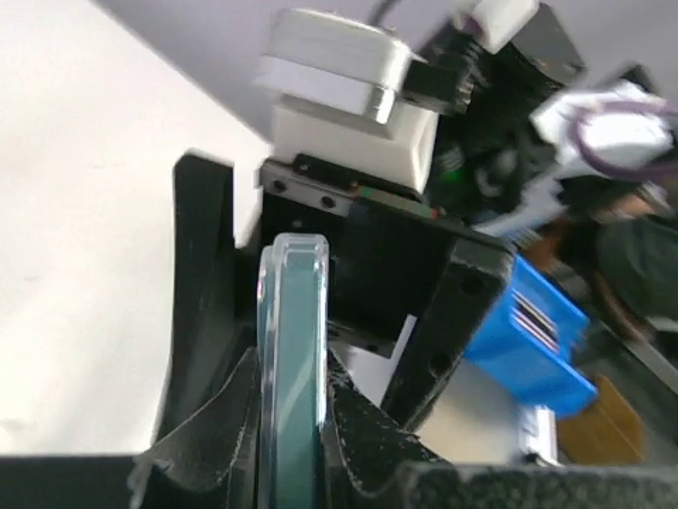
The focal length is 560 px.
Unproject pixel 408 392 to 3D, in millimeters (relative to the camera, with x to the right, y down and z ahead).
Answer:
(27, 53, 214)

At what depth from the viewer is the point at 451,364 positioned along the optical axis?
21.2 cm

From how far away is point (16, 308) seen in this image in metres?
0.45

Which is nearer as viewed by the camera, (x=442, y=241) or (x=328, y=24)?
(x=328, y=24)

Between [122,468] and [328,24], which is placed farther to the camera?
[328,24]

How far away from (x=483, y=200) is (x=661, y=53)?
20.17 inches

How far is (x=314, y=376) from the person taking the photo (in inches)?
3.89

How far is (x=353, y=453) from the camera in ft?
0.26

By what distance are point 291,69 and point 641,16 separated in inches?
24.62

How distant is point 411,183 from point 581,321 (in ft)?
2.79

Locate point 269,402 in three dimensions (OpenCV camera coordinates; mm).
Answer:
(-12, 26, 97)

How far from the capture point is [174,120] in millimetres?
691

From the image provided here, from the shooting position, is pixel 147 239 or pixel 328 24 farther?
pixel 147 239

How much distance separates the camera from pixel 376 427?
9.0 centimetres

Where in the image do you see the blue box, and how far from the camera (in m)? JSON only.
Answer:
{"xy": [512, 355], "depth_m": 0.830}

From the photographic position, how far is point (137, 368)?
506 millimetres

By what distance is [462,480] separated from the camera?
33 millimetres

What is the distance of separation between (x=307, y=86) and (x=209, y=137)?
58.2cm
